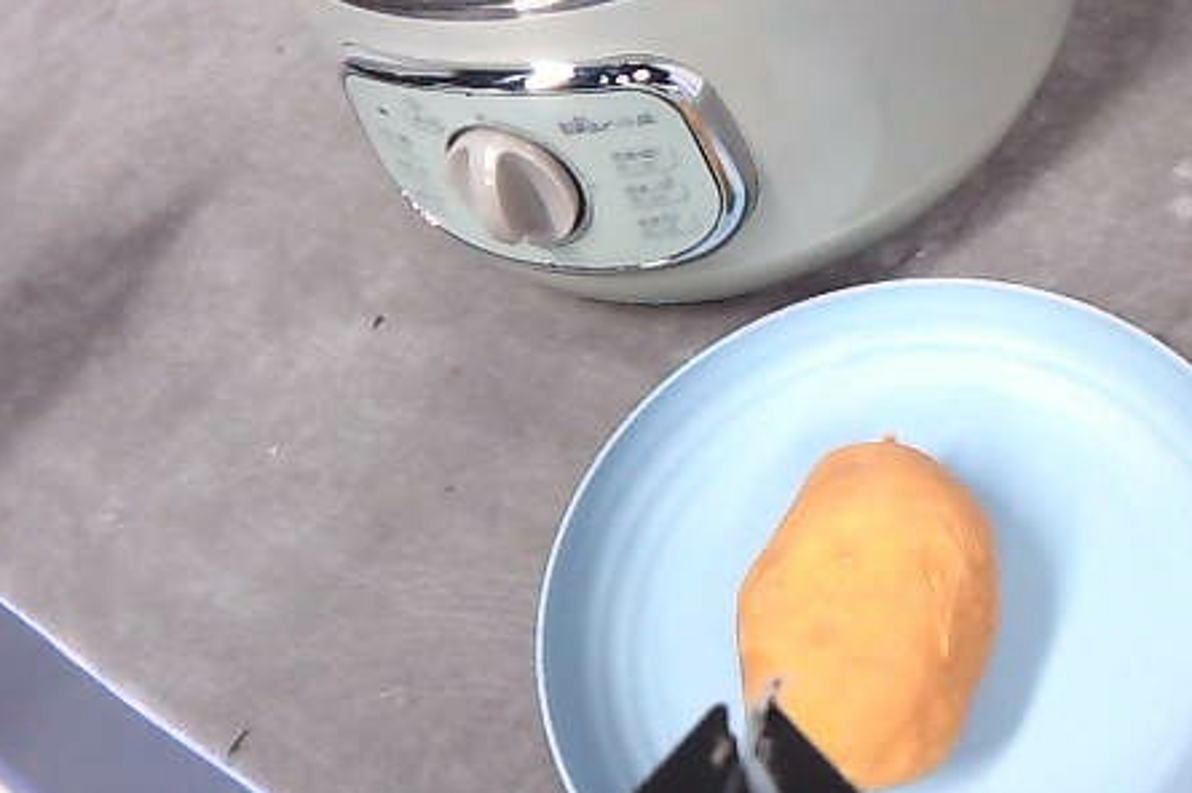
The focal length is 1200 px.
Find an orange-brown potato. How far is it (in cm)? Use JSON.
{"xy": [869, 598], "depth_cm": 28.8}
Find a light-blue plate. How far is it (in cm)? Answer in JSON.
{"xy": [1137, 705], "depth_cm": 30.9}
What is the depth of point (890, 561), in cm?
29.2
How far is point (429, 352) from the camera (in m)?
0.440
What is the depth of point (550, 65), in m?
0.310
